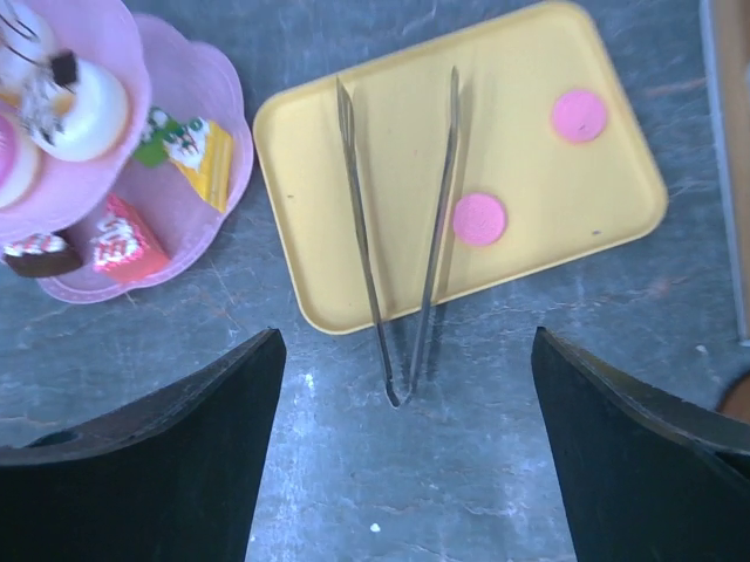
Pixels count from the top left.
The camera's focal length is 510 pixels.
Which side of the fingers is the yellow tray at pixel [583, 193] on, and how far over, in inches? right by 5.6 in
fingertips to the yellow tray, forward component along the tool axis only, in inches? 9.3 in
